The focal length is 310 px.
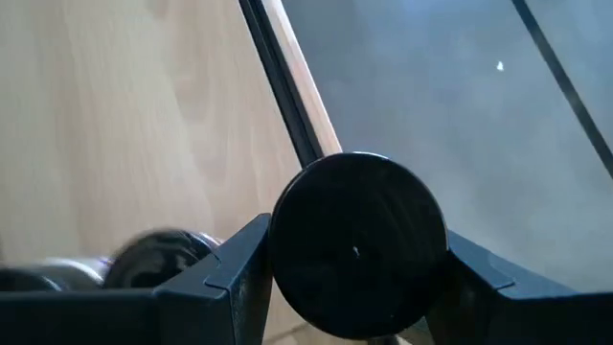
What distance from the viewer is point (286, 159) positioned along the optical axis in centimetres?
23.3

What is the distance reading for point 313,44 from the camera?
1.25 meters

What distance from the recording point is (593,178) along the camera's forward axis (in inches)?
52.00

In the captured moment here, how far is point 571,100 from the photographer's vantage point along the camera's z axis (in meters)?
1.40

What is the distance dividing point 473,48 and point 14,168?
1.59 metres

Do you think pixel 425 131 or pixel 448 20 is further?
pixel 448 20

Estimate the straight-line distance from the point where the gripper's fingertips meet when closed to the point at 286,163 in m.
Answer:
0.13

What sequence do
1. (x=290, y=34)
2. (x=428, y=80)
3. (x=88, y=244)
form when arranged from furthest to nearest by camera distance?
(x=428, y=80) → (x=290, y=34) → (x=88, y=244)

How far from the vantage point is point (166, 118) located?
226 millimetres

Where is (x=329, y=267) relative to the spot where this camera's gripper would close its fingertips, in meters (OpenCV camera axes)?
(-0.006, 0.006, -0.031)

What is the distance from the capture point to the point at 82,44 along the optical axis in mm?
229

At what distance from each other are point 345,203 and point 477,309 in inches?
1.45

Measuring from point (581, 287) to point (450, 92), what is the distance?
91.5 cm

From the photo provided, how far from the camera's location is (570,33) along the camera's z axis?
1.49 meters

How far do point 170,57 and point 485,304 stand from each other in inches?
10.05

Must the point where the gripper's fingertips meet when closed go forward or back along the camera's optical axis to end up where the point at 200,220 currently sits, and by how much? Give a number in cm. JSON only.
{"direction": "forward", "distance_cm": 10.4}

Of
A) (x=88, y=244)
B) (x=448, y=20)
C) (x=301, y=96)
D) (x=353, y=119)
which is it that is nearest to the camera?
(x=88, y=244)

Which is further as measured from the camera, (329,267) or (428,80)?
(428,80)

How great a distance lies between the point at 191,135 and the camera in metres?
0.23

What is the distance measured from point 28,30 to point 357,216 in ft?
0.94

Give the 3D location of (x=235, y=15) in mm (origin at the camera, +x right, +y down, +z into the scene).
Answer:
(-64, -130, 255)

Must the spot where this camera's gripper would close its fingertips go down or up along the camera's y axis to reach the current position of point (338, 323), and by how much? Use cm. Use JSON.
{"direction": "down", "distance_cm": 1.9}

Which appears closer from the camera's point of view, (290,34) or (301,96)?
(301,96)

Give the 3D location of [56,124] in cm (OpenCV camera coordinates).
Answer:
(-17.8, -3.4, 21.3)

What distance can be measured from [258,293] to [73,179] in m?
0.20

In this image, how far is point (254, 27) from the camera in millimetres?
268

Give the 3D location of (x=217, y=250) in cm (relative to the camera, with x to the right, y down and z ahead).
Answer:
(-2.3, 1.9, 7.6)
